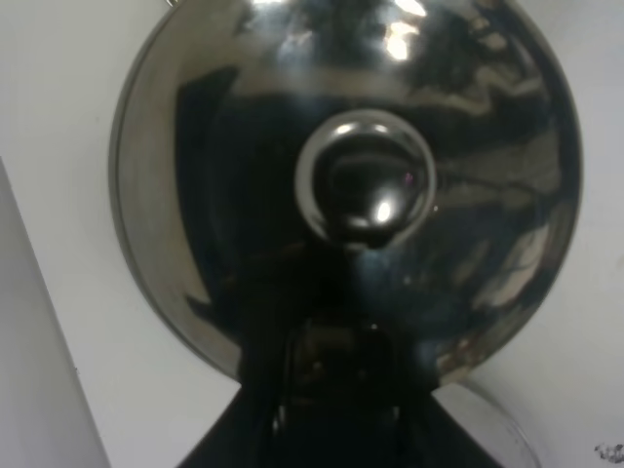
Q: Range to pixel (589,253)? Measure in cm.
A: Its depth is about 21.3 cm.
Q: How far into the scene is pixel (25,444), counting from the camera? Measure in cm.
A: I'd say 35.3 cm.
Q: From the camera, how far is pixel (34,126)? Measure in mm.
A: Pixel (34,126) sits about 339 mm away.
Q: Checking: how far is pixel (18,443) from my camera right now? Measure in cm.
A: 34.9 cm, roughly.
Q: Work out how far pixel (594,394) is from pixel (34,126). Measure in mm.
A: 313 mm
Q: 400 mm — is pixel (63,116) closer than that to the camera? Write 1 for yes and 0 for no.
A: 1
